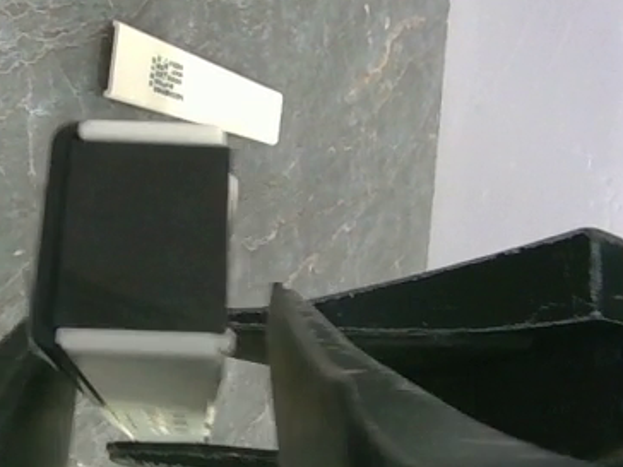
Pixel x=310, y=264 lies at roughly 48.5 cm from the camera.
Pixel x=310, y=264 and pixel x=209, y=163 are 39.9 cm apart.
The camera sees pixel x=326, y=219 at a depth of 50.2 cm.
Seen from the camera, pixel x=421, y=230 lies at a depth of 73.8 cm.
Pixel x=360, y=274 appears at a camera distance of 58.4 cm.
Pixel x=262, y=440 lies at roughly 44.8 cm from the camera.
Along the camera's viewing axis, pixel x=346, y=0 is 49.0 cm out.
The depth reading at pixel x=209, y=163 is 8.7 cm.
